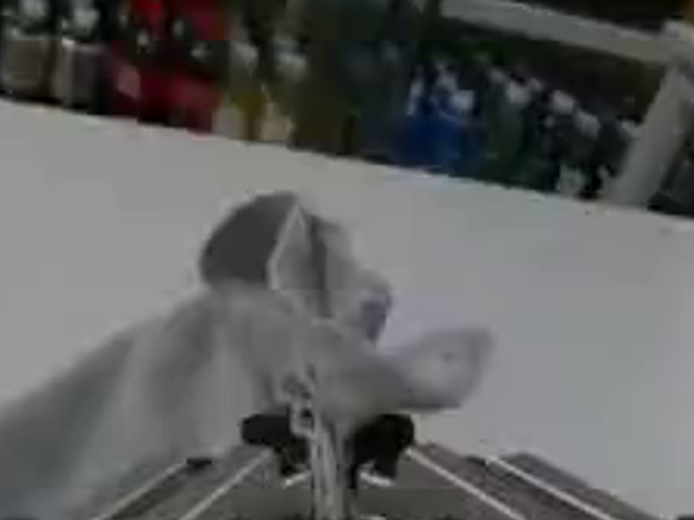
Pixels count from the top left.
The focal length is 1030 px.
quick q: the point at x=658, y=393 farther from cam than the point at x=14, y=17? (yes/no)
no
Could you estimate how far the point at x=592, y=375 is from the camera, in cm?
51.0cm
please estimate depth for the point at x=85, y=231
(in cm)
46.7cm
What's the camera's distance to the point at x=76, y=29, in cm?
127.4cm
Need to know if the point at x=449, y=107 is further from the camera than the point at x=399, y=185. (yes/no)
yes
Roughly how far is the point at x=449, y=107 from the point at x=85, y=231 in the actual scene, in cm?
108.4cm
